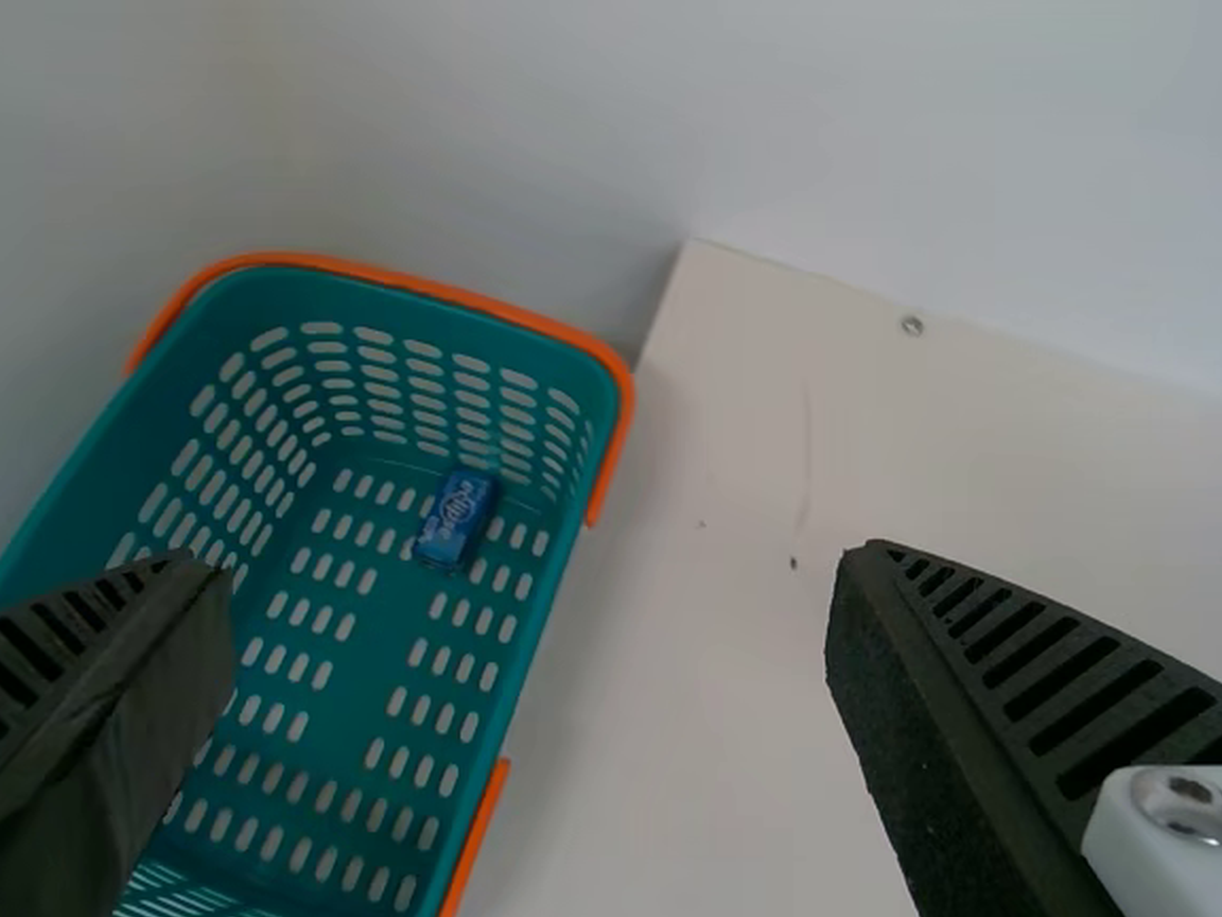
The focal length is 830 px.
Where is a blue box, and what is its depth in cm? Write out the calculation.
Location: (459, 518)
Endpoints: (435, 564), (478, 472)
Span in pixels = sqrt((478 - 435)^2 + (564 - 472)^2) = 102 px
True span: about 8.0 cm
Depth = focal length * true span / span in pixels = 830 * 8.0 / 102 = 65.1 cm
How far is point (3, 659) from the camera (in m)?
0.09
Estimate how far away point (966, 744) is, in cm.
7.9
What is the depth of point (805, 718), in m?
0.45
